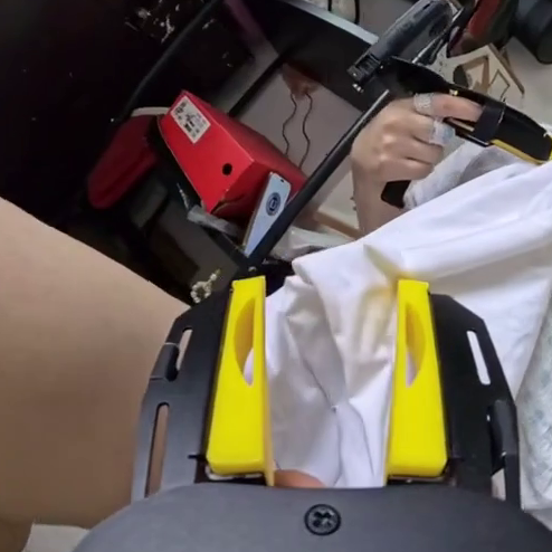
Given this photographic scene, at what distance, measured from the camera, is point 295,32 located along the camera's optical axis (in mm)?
674

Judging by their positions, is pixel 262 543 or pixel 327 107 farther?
pixel 327 107

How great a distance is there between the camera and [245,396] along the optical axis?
0.254ft

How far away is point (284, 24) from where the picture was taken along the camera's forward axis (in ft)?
2.176

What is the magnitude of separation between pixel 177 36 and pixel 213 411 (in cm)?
90.8

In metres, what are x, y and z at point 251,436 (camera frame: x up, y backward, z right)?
(-0.037, -0.068, -0.007)

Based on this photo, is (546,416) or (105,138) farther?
(105,138)

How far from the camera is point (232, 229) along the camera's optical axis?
20.85 inches

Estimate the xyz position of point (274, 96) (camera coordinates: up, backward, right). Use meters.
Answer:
(0.629, -1.006, -0.025)

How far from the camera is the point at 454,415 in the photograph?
64 millimetres

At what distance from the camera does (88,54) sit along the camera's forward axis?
0.576m

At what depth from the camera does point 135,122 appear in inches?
27.01

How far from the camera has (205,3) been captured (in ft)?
2.066

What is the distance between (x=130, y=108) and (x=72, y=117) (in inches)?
6.11

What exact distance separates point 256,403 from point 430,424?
0.043 metres

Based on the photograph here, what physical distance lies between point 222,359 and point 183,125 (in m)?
0.594

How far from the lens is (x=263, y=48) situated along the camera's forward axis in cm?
90.7

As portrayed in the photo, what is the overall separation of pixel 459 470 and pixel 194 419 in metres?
0.063

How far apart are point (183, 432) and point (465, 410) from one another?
2.75 inches

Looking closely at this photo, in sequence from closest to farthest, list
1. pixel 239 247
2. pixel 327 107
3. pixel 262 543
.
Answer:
pixel 262 543, pixel 239 247, pixel 327 107

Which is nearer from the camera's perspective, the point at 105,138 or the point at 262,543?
the point at 262,543

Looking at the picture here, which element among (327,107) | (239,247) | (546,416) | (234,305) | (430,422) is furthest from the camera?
(327,107)

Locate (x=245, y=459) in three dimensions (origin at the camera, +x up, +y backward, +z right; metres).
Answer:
(-0.041, -0.064, -0.008)
